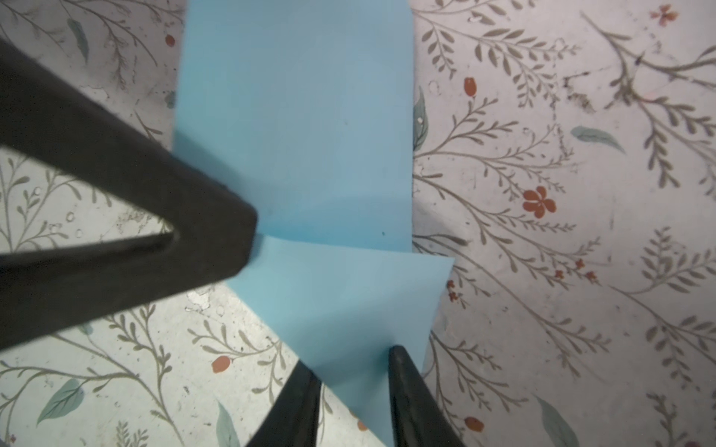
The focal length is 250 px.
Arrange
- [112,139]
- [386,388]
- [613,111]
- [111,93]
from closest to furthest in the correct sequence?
[112,139], [386,388], [613,111], [111,93]

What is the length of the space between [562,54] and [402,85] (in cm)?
7.8

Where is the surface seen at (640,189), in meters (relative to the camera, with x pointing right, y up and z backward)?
(0.129, 0.012, -0.113)

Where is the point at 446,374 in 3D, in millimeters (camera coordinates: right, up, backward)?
(42, -69, -116)

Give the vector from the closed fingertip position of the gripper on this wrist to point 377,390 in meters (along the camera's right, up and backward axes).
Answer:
(0.009, -0.012, -0.001)

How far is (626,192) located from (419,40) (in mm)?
120

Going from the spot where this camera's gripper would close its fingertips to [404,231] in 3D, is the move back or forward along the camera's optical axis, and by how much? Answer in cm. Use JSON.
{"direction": "forward", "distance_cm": 2.9}

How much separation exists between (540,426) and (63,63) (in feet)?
1.07

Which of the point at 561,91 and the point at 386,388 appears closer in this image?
the point at 386,388

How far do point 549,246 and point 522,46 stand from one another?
0.308 feet

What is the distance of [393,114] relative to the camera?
12.6 cm

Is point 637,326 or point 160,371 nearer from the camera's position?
point 637,326

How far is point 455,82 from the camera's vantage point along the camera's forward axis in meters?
0.13

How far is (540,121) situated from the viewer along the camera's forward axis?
0.397 ft

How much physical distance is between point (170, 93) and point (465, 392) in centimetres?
21.8

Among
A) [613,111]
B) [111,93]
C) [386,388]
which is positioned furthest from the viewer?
[111,93]

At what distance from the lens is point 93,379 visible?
0.451 feet

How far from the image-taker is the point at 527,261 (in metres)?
0.12

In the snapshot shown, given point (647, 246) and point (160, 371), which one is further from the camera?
point (160, 371)

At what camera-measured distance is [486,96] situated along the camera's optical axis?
0.410 ft

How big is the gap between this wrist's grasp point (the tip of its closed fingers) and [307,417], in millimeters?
26

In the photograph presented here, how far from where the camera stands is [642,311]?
109 mm

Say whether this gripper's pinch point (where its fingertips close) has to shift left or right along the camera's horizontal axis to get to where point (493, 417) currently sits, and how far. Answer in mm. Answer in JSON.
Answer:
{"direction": "right", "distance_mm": 63}

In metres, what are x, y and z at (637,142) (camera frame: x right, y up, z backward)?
(0.130, 0.033, -0.115)

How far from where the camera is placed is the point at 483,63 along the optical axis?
12.7cm

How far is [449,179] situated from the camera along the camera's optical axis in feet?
0.41
